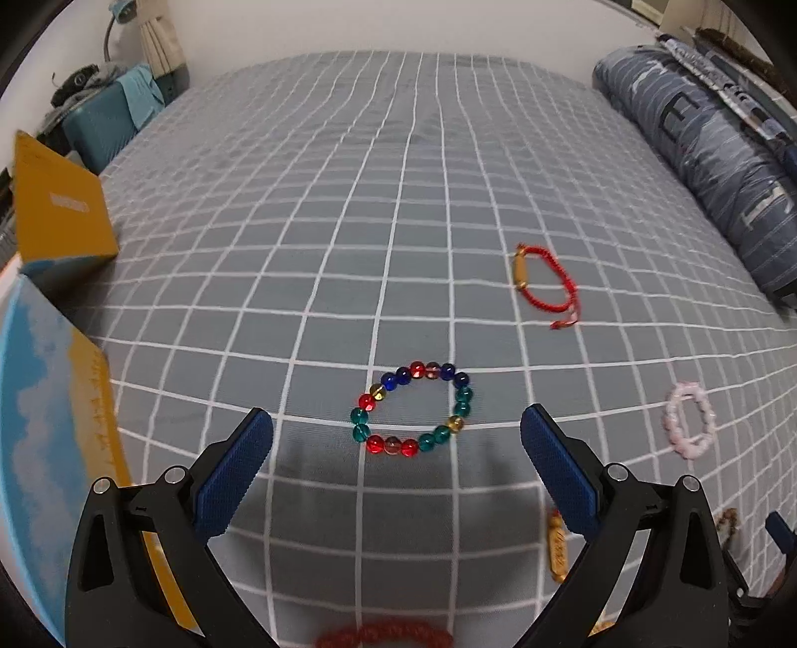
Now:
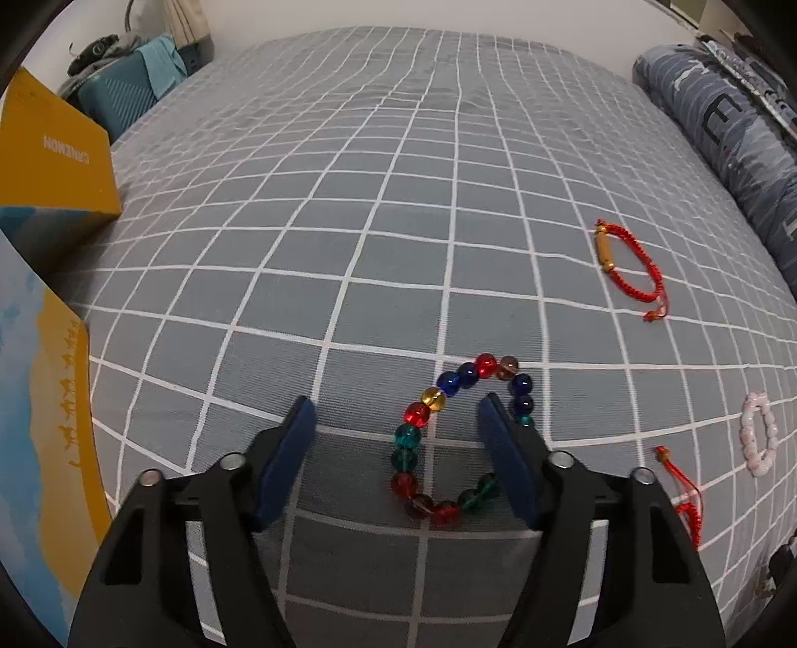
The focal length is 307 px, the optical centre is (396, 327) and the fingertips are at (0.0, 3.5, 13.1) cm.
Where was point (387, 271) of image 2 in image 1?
[336, 306]
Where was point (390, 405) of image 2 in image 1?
[336, 402]
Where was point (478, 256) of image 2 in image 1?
[406, 288]
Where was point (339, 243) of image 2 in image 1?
[301, 285]
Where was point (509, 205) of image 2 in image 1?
[439, 239]
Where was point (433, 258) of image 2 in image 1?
[370, 293]
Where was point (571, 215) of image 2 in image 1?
[495, 241]
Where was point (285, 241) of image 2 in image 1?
[260, 285]
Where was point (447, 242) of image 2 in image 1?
[381, 279]
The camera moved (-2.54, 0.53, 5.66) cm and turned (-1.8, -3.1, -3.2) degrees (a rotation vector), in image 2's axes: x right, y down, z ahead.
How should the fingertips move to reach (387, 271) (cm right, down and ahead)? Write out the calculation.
Same point in image 1: (336, 306)
Lens distortion: small
Corrected for the turn = (336, 306) rotated by (1.8, 3.1, 3.2) degrees = (354, 294)
Parallax in x = 354 − 387 = -33 px
Pixels from centre = 354 − 396 = -42 px
Depth = (focal length × move right − pixels from centre × move ahead) ÷ parallax = (307 × (-2.54) − (-42) × 5.66) ÷ (-33) = (-779.78 − (-237.72)) ÷ (-33) = -542.06 ÷ (-33) = 16.4 cm
Right of the camera = (x − centre x) × depth ÷ focal length = (387 − 396) × 16.4 ÷ 307 = -0.5 cm
Down from the camera = (y − centre y) × depth ÷ focal length = (271 − 327) × 16.4 ÷ 307 = -3.0 cm
Offset = (right, down, depth) − fingertips = (-0.5, -3.0, 16.4) − (0.0, 3.5, 13.1) = (-0.5, -6.5, 3.3) cm
Between the fingers? no
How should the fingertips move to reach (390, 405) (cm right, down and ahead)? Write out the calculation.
Same point in image 1: (336, 402)
Lens distortion: too large to triangulate
Estimated depth ≈ 11.8 cm
Right of the camera = (x − centre x) × depth ÷ focal length = (390 − 396) × 11.8 ÷ 307 = -0.2 cm
Down from the camera = (y − centre y) × depth ÷ focal length = (405 − 327) × 11.8 ÷ 307 = 3.0 cm
Offset = (right, down, depth) − fingertips = (-0.2, 3.0, 11.8) − (0.0, 3.5, 13.1) = (-0.2, -0.5, -1.3) cm
Between the fingers? yes
